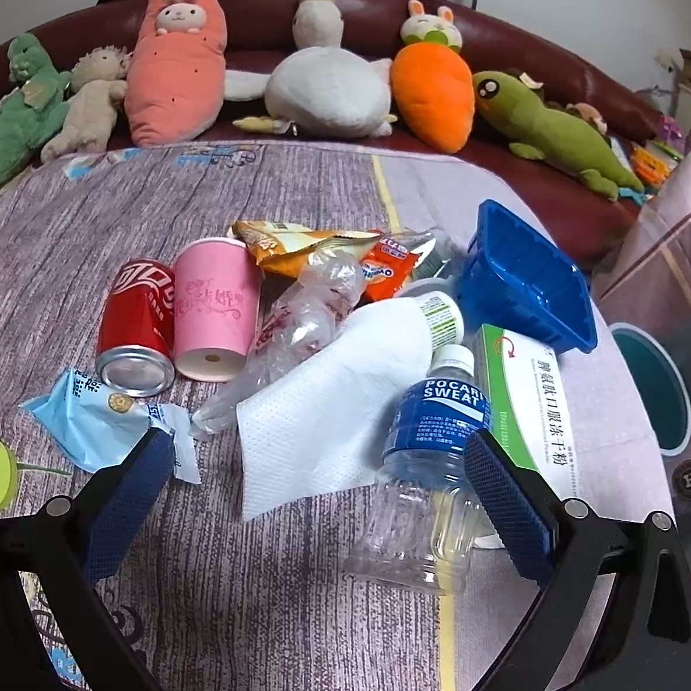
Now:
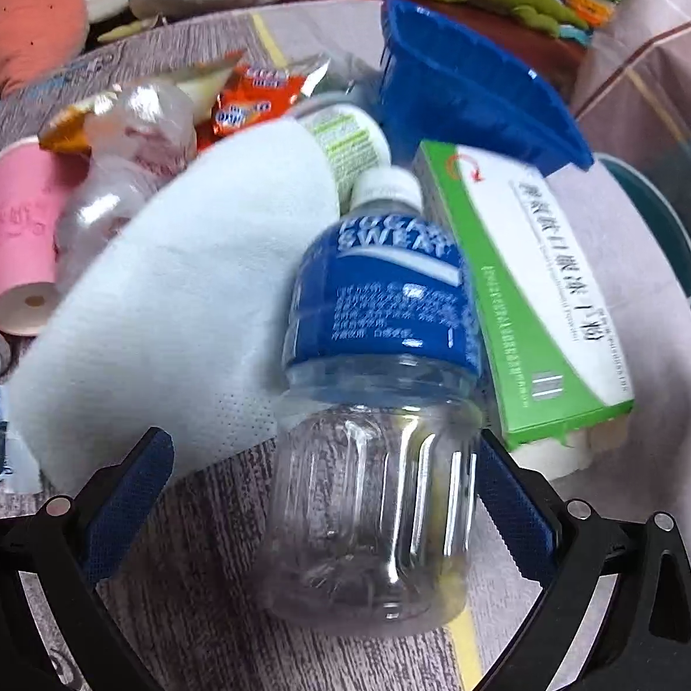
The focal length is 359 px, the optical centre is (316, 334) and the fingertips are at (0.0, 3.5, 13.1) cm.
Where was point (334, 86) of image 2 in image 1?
[433, 261]
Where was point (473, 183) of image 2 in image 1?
[507, 358]
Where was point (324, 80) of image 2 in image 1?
[428, 256]
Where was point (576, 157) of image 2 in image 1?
[582, 344]
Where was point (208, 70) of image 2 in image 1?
[364, 241]
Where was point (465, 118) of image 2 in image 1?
[514, 311]
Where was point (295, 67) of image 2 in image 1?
[409, 237]
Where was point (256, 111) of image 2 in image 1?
[382, 273]
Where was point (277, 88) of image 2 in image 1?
[398, 258]
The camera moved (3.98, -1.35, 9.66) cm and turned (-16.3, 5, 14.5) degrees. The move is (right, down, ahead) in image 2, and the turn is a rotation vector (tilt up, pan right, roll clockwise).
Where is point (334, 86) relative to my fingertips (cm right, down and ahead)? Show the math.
Same point in image 1: (433, 261)
Lens distortion: too large to triangulate
Estimated depth: about 18.3 cm
Right of the camera: about 1.1 cm
Down from the camera: about -15.3 cm
Offset = (right, down, depth) - fingertips = (1.1, -15.3, 18.3) - (0.0, 3.5, 13.1) = (1.1, -18.8, 5.2) cm
Would the fingertips close on that exact spot? no
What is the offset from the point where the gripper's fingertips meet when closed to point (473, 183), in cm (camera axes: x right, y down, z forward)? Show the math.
Same point in image 1: (507, 358)
Lens distortion: too large to triangulate
Estimated depth: about 14.4 cm
Right of the camera: about 7.2 cm
Down from the camera: about -6.9 cm
Offset = (right, down, depth) - fingertips = (7.2, -6.9, 14.4) - (0.0, 3.5, 13.1) = (7.2, -10.4, 1.3) cm
Would the fingertips close on that exact spot? no
